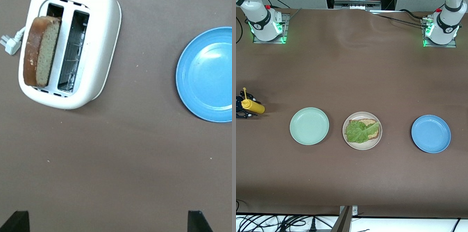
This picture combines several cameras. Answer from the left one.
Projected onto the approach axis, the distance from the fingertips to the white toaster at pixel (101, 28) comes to 27.2 centimetres.
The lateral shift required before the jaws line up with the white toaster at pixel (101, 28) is 2.9 centimetres left.
